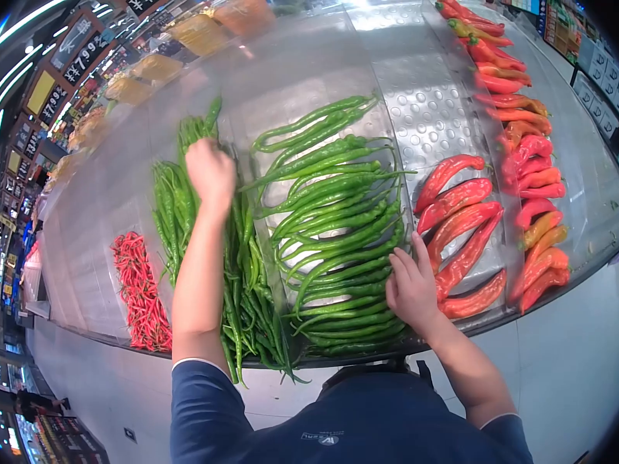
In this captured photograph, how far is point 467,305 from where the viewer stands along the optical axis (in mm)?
413

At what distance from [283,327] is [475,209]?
0.473 meters

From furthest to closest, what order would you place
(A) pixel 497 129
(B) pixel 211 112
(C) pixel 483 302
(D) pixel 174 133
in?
1. (D) pixel 174 133
2. (B) pixel 211 112
3. (C) pixel 483 302
4. (A) pixel 497 129

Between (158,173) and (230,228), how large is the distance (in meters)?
0.281

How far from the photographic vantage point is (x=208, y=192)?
1.152ft

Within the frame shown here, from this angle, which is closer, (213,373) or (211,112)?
(213,373)

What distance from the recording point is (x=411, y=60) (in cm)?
40.0

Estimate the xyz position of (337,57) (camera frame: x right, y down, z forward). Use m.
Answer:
(0.068, -0.397, 0.428)

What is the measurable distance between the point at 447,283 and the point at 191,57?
896 mm

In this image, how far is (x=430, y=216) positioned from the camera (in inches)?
16.74

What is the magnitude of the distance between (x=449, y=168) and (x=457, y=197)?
0.201 feet

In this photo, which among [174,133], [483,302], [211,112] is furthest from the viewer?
[174,133]

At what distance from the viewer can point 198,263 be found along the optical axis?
0.332 meters

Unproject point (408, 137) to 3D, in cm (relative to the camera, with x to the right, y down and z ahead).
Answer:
(20.8, -19.8, 43.9)

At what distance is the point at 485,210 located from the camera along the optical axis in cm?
38.8

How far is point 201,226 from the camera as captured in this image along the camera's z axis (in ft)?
1.136

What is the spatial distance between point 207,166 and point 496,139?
0.564 m

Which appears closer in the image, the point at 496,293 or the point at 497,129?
the point at 497,129

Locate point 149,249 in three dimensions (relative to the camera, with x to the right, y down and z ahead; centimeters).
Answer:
(-48.7, 5.2, 60.2)

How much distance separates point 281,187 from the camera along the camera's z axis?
1.656 ft

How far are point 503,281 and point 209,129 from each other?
766 millimetres

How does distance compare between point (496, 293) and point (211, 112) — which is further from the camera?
point (211, 112)

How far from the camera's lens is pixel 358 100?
419 millimetres
